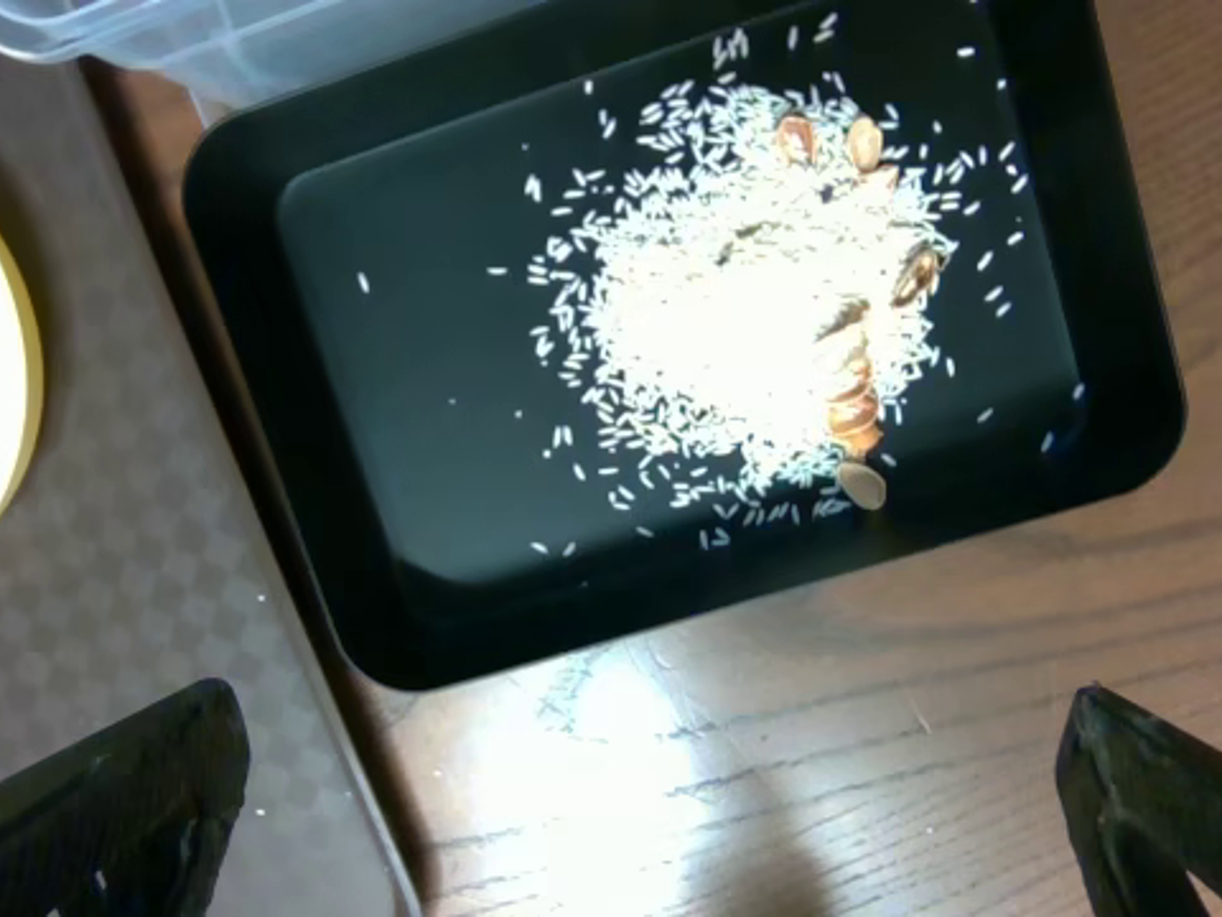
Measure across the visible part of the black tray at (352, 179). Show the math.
Actual size ≈ 27.5 cm
Edges: (258, 410), (1126, 168)
Size in pixels = √((1126 - 258)² + (410 - 168)²) = 901 px
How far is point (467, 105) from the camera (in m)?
0.275
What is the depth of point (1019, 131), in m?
0.273
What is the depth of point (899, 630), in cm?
29.9
